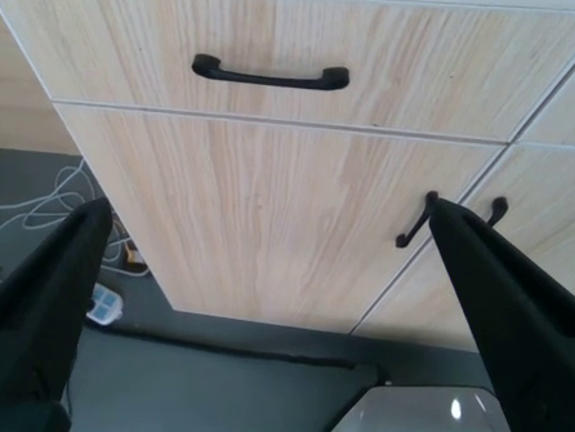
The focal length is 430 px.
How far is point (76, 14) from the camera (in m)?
0.309
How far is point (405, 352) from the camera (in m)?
1.003
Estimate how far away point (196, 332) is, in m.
1.024
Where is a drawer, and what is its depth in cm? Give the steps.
Pixel: (454, 67)
Opposite edges: (21, 46), (556, 77)
Span in the image = sqrt((556 - 21)**2 + (77 - 46)**2) = 536 px
Actual span ~ 40.8 cm
Depth = focal length * actual span / span in the image = 430 * 40.8 / 536 = 32.7 cm
